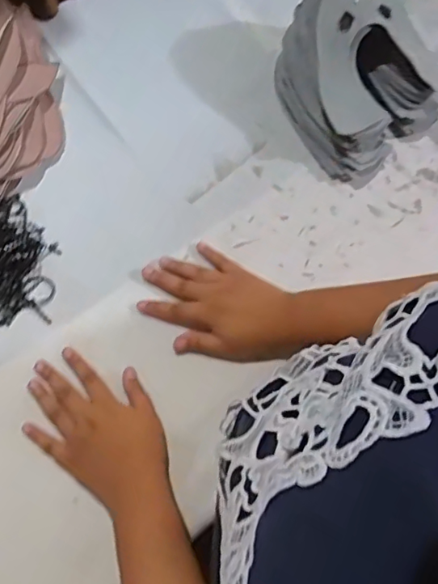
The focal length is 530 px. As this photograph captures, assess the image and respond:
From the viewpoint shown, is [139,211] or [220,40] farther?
[220,40]

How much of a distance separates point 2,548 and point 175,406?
19.5cm

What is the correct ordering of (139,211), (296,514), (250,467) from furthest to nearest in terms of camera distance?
1. (139,211)
2. (250,467)
3. (296,514)

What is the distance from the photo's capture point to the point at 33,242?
0.526m

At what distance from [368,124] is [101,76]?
1.031 ft

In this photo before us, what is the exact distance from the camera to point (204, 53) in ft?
2.069

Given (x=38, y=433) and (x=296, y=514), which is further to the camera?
(x=38, y=433)

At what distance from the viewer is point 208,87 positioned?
2.027 feet

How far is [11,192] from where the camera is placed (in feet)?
1.775

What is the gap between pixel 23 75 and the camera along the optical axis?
55.3 centimetres

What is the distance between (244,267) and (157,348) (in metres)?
0.125

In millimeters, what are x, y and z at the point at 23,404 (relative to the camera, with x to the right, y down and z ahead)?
(-189, 107, 500)

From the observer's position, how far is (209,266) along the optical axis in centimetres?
54.4

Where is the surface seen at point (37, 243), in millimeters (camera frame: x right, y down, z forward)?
(-189, -51, 529)

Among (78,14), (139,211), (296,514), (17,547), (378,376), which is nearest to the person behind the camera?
(296,514)

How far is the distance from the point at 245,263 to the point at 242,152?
133mm

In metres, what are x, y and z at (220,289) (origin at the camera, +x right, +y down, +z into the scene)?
(-0.001, -0.003, 0.517)

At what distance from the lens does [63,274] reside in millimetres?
531

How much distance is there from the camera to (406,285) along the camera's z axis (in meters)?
0.475

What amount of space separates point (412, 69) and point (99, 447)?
51.2cm

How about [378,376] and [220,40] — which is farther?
[220,40]

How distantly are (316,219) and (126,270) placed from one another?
21.3 cm

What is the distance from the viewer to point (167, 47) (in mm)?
640
